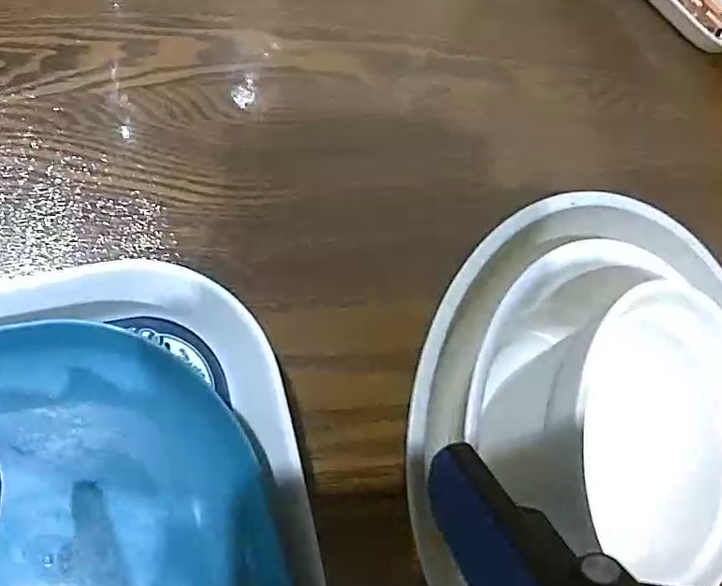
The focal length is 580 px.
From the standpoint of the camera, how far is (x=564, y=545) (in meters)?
0.084

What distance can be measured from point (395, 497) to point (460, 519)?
0.263 feet

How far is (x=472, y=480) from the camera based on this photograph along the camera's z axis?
0.102 metres

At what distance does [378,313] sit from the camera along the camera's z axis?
0.635 ft

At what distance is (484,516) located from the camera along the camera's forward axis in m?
0.093

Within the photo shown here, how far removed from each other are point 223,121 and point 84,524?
14.5cm

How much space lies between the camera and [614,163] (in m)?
0.248

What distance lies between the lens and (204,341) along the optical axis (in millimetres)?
163

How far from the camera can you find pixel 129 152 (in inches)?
7.31

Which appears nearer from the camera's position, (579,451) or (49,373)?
(579,451)

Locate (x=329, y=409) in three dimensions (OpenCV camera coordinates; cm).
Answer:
(-0.9, 3.7, 18.0)

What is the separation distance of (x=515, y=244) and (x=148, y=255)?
11.4 cm

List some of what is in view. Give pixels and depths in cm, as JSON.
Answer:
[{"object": "round wooden table", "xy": [220, 103], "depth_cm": 20.1}, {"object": "blue square bowl", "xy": [70, 542], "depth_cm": 13.7}, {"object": "white square plate", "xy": [70, 290], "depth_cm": 14.2}, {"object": "white round plate", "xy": [444, 355], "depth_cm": 13.4}]

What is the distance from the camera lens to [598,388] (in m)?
0.124

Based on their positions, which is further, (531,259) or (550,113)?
(550,113)

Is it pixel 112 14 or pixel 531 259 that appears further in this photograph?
pixel 112 14

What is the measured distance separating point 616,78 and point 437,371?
22.3 centimetres

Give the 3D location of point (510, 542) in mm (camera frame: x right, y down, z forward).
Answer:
(26, 40, 85)
